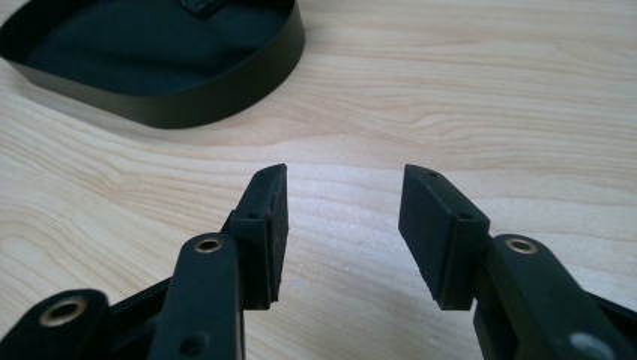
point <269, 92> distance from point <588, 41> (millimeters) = 193
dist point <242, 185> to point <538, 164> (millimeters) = 147
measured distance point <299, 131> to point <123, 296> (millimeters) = 123
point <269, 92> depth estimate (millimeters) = 214
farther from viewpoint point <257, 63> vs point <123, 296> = point <257, 63>
